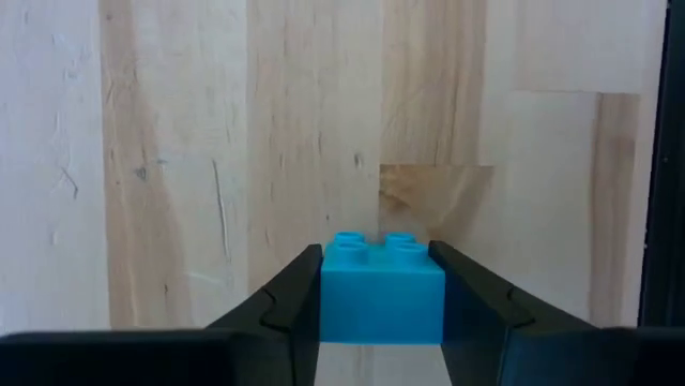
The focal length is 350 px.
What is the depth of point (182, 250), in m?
0.117
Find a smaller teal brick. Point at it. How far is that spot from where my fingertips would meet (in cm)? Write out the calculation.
Where the fingertips would meet: at (377, 257), depth ≈ 11.0 cm
Smaller teal brick: at (381, 278), depth ≈ 8.4 cm
Forward = object depth − fingertip depth = 8.4 − 11.0 = -2.6 cm
Right of the fingertips ≈ -0.1 cm
Down from the fingertips ≈ 0.1 cm
Distance = √(forward² + right² + down²) = √((-2.6)² + (-0.1)² + 0.1²) = 2.6 cm
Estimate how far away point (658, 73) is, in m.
0.121
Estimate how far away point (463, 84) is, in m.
0.117
